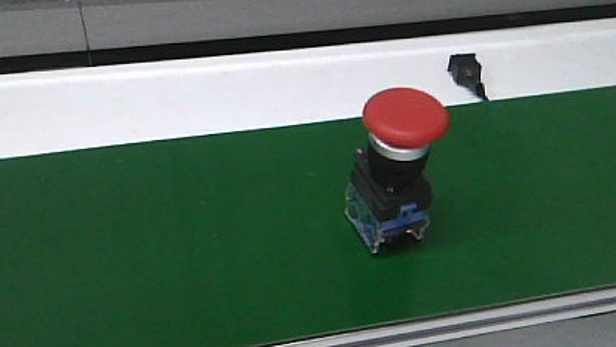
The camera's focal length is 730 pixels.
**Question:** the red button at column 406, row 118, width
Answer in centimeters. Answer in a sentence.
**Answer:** To fit around the red button at column 406, row 118, the fingers should spread 4 cm.

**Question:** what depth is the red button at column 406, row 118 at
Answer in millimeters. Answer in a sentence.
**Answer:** In camera coordinates, the red button at column 406, row 118 has a depth of 311 mm.

